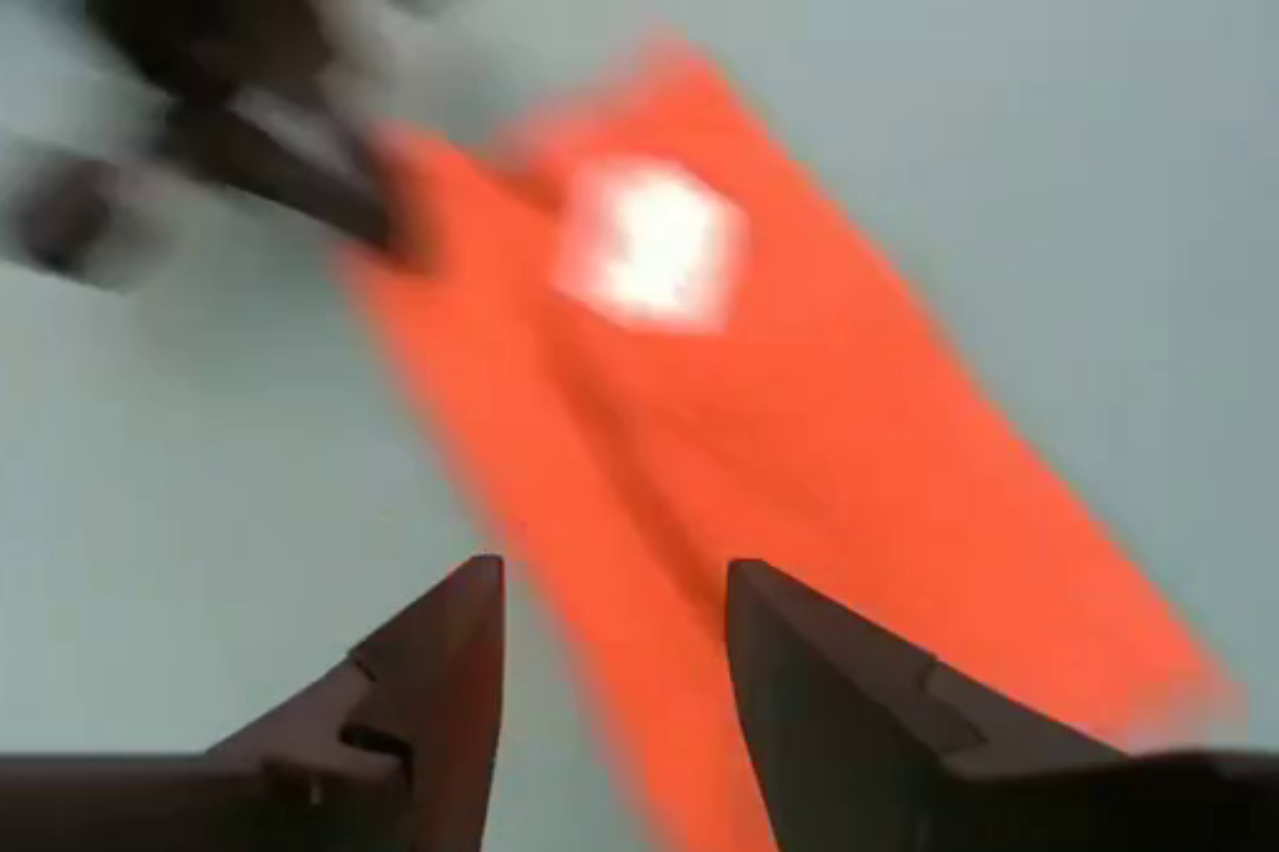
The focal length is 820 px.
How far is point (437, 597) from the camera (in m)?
0.09
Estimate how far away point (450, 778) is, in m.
0.07
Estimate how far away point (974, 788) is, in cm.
5.3
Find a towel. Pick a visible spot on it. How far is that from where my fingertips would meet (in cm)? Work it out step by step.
Where the fingertips would meet: pixel (612, 593), depth: about 10.9 cm
Towel: pixel (778, 429), depth: about 24.8 cm
Ahead = object depth - fingertip depth = 24.8 - 10.9 = 13.9 cm
Right of the fingertips: about 6.4 cm
Down from the fingertips: about -2.6 cm
Distance = sqrt(ahead^2 + right^2 + down^2) = sqrt(13.9^2 + 6.4^2 + (-2.6)^2) = 15.5 cm
